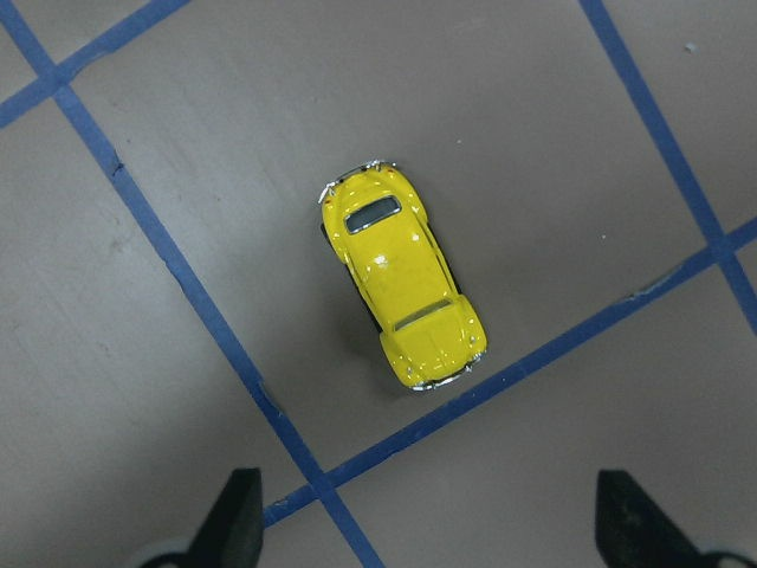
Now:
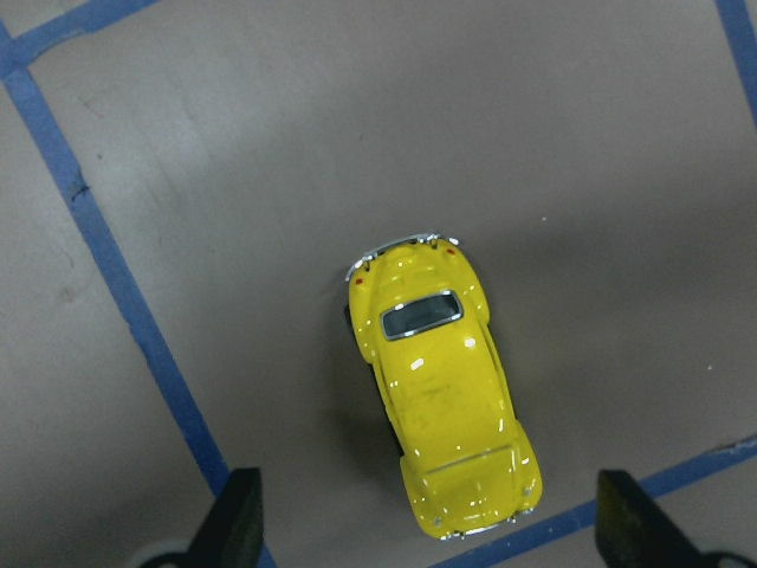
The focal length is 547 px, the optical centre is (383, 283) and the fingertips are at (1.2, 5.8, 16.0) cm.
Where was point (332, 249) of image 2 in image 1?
[307, 185]
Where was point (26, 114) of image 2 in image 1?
[72, 117]
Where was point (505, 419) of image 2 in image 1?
[445, 282]
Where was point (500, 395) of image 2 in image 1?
[436, 262]
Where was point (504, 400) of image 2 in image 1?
[441, 267]
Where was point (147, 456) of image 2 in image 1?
[191, 361]
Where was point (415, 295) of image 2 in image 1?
[367, 201]
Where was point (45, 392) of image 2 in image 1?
[110, 321]
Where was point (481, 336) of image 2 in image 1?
[418, 223]
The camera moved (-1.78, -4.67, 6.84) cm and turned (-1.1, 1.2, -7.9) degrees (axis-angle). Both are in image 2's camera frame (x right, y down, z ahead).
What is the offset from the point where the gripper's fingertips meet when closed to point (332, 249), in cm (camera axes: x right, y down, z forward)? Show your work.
Match in image 1: (307, 185)
Lens distortion: small
Without the rotation = (307, 185) rotated by (1.1, -1.2, 7.9) degrees = (310, 163)
Parallax in y = 163 - 249 = -86 px
Pixels from centre = 163 - 283 = -120 px
Depth = (focal length × move down - pixels from centre × move ahead) / parallax = (547 × (-4.67) - (-120) × 6.84) / (-86) = (-2554.49 - (-820.8)) / (-86) = -1733.69 / (-86) = 20.2 cm
Right of the camera = (x - centre x) × depth / focal length = (332 - 383) × 20.2 / 547 = -1.9 cm
Down from the camera = (y - centre y) × depth / focal length = (249 - 283) × 20.2 / 547 = -1.3 cm
From the fingertips = (right, down, depth) - fingertips = (-1.9, -1.3, 20.2) - (1.2, 5.8, 16.0) = (-3.1, -7.1, 4.2) cm
Would closing now pinch that exact spot? no
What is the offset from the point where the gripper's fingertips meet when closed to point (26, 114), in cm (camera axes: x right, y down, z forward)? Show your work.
Match in image 1: (72, 117)
Lens distortion: small
Without the rotation = (72, 117) rotated by (1.1, -1.2, 7.9) degrees = (82, 61)
Parallax in x = 82 - 26 = 56 px
Pixels from centre = 82 - 383 = -301 px
Depth = (focal length × move right - pixels from centre × move ahead) / parallax = (547 × (-1.78) - (-301) × 6.84) / 56 = (-973.66 - (-2058.84)) / 56 = 1085.18 / 56 = 19.4 cm
Right of the camera = (x - centre x) × depth / focal length = (26 - 383) × 19.4 / 547 = -12.7 cm
Down from the camera = (y - centre y) × depth / focal length = (114 - 283) × 19.4 / 547 = -6.0 cm
From the fingertips = (right, down, depth) - fingertips = (-12.7, -6.0, 19.4) - (1.2, 5.8, 16.0) = (-13.9, -11.8, 3.4) cm
Would closing now pinch that exact spot? no
